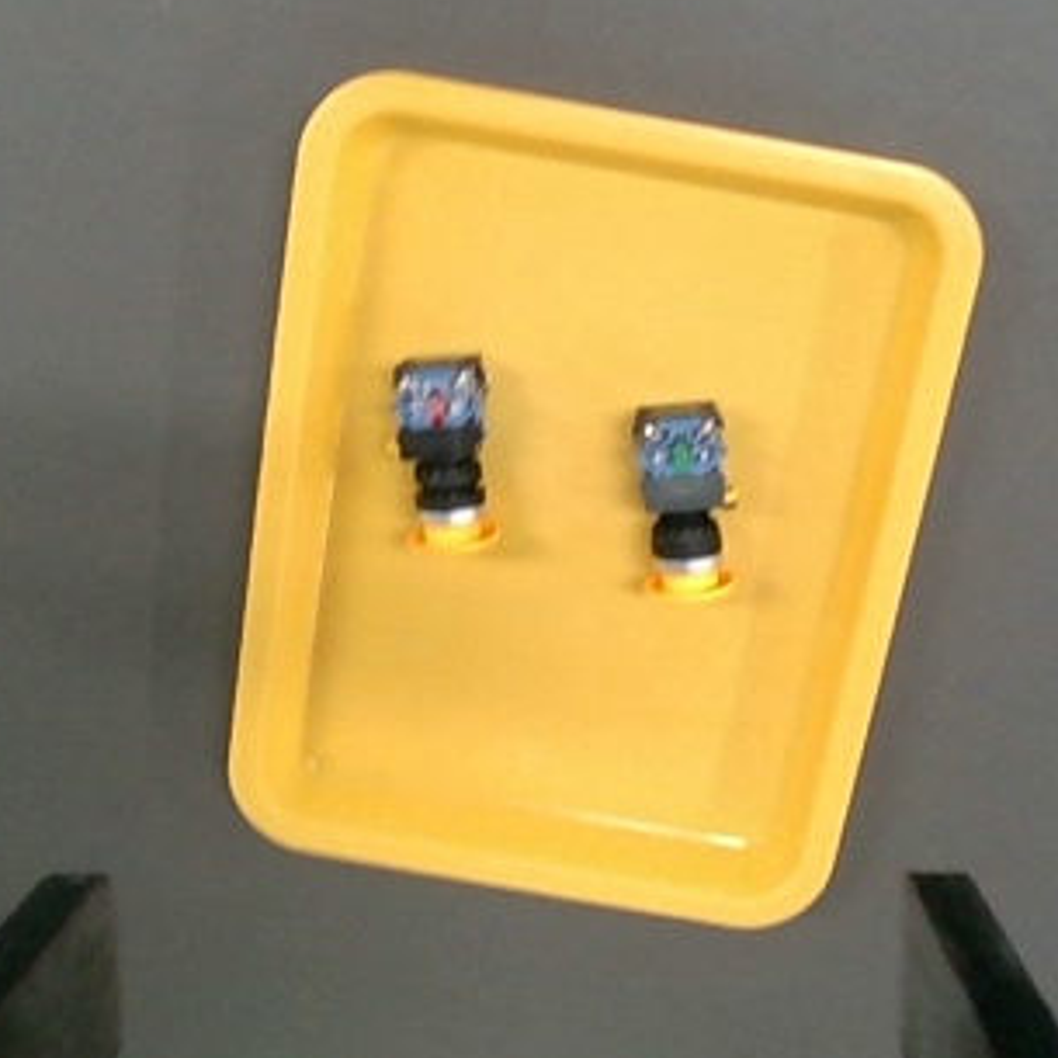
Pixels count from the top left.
Checking: how far is the yellow tray from my camera right now? Tell me briefly. Seen from the camera, the yellow tray lies at a depth of 59.7 centimeters.
the yellow tray how wide
Tell me briefly. The real width of the yellow tray is roughly 26.2 centimeters.
